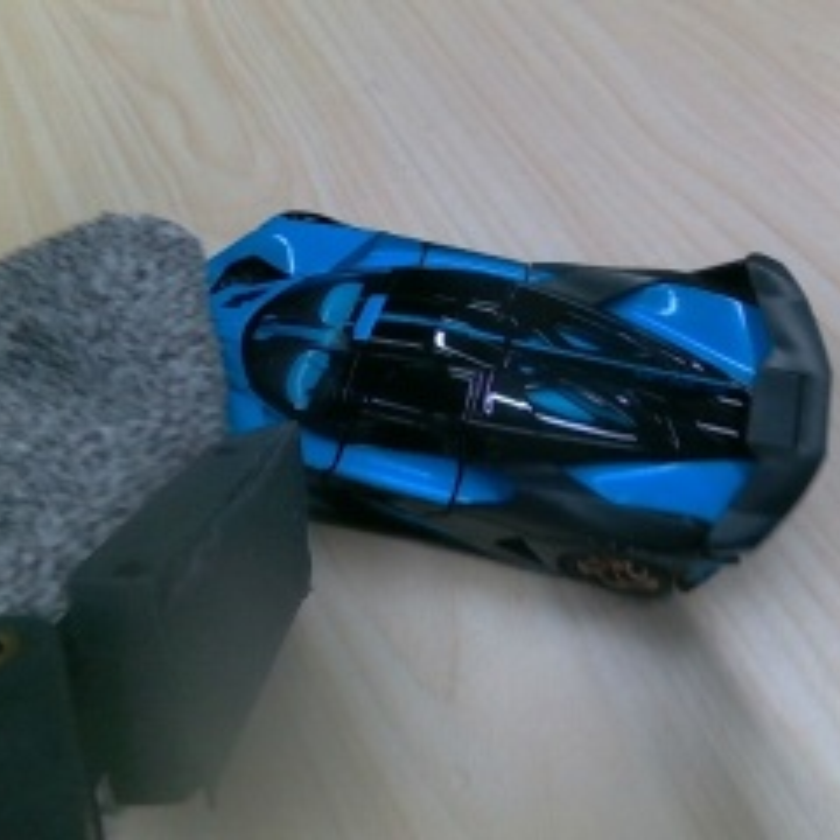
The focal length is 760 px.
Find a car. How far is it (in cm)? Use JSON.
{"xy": [561, 414], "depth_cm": 14.5}
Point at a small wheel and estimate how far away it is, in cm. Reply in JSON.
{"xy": [617, 572], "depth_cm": 15.0}
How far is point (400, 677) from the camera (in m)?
0.152
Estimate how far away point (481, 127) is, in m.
0.230
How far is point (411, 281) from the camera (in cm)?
16.2
